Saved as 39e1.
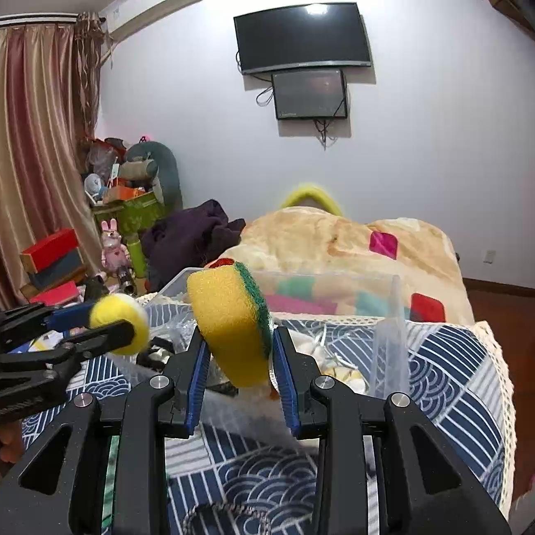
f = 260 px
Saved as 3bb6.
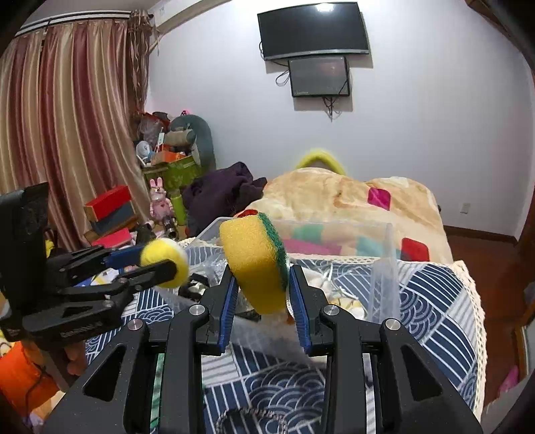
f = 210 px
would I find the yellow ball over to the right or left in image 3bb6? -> left
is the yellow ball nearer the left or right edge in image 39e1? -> left
